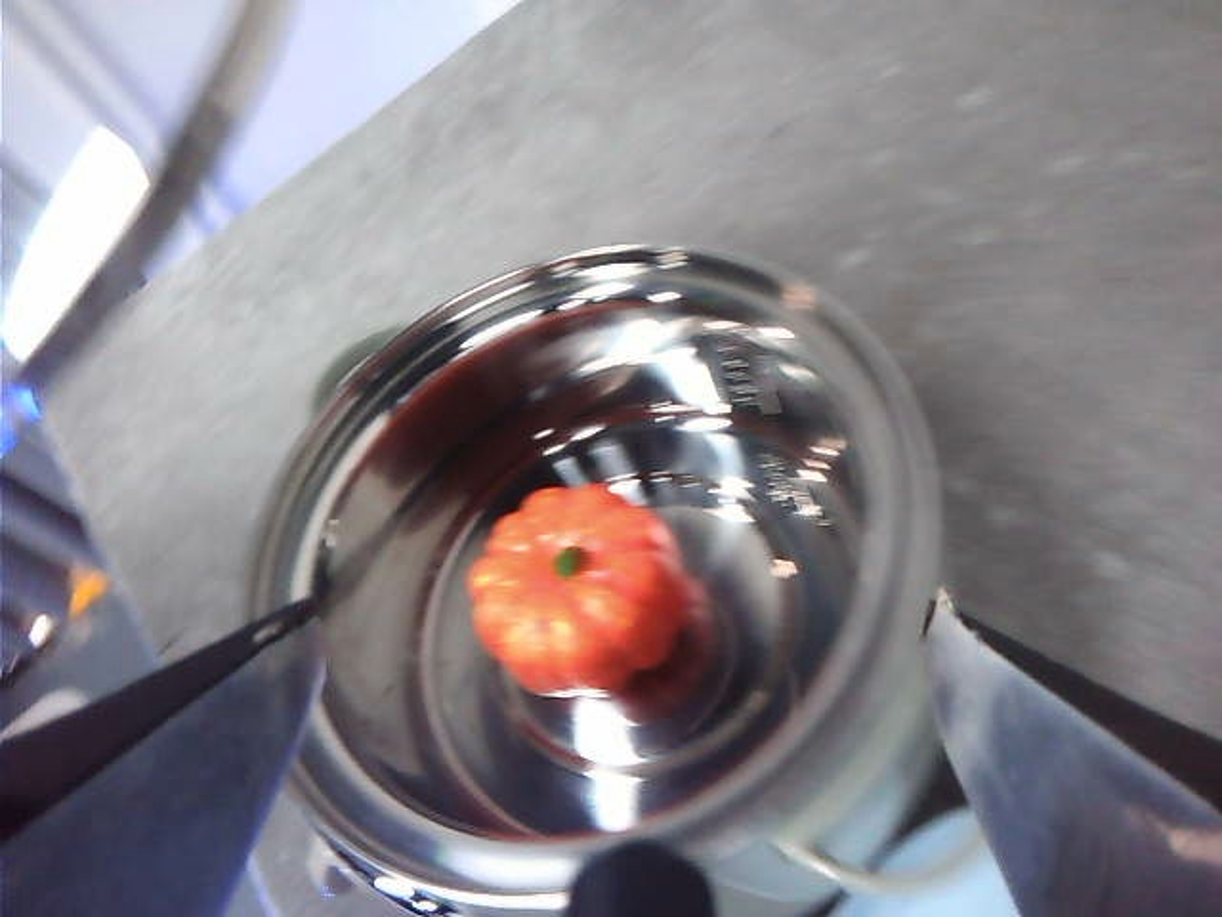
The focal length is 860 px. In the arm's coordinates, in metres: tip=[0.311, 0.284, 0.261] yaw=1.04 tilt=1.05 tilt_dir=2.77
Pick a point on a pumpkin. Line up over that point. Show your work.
Pumpkin: at (571, 585)
Where the gripper would land: (782, 916)
Gap right in the image ≈ -0.053 m
Gap up in the image ≈ 0.087 m
Image right, in the arm's axes = (cos(yaw), sin(yaw)) = (cos(1.04), sin(1.04)) = (0.506, 0.862)
Image up, in the arm's axes = (-sin(yaw), cos(yaw)) = (-0.862, 0.506)
Move = gap right × image right + gap up × image up = -0.053 × (0.506, 0.862) + 0.087 × (-0.862, 0.506) = (-0.102, -0.002) m
Goal = tip + move = (0.311, 0.284) + (-0.102, -0.002) = (0.209, 0.282) m
Length of the move = √((-0.102)² + (-0.002)²) = 0.102 m
Already lined up (within 0.02 m)? 0.102 ≥ 0.02, so no
